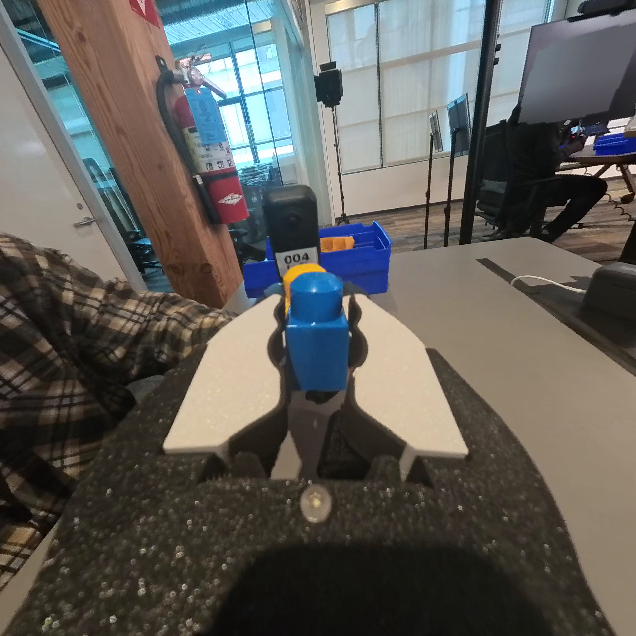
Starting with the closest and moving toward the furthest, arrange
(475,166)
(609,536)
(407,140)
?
(609,536) → (475,166) → (407,140)

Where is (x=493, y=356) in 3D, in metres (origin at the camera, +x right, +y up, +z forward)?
(0.226, -0.050, 0.343)

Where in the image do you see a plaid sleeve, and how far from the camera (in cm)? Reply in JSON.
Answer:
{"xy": [69, 344], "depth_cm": 34.6}

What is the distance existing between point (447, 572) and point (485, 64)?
4.661 ft

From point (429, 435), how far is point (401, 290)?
50.4cm

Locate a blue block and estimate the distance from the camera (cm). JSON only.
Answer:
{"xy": [316, 347], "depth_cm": 12.7}

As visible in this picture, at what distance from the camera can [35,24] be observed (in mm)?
2732

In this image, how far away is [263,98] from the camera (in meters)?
4.070

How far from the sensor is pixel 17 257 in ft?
1.025

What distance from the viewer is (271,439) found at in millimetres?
72

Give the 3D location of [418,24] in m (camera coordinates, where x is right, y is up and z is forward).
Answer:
(1.419, 4.146, 3.767)

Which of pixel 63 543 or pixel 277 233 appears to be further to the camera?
pixel 277 233

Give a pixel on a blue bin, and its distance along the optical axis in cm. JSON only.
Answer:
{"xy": [354, 261], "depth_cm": 49.6}

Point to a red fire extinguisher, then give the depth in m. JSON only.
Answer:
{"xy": [213, 161], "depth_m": 0.699}

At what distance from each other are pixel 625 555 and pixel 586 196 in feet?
8.441

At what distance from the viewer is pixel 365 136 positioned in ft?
14.683

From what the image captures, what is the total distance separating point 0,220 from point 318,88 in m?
2.952

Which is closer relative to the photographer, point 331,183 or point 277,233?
point 277,233

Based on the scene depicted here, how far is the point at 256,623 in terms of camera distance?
3.7 centimetres

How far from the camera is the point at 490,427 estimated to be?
67 mm

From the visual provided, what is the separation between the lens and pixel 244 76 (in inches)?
156.18
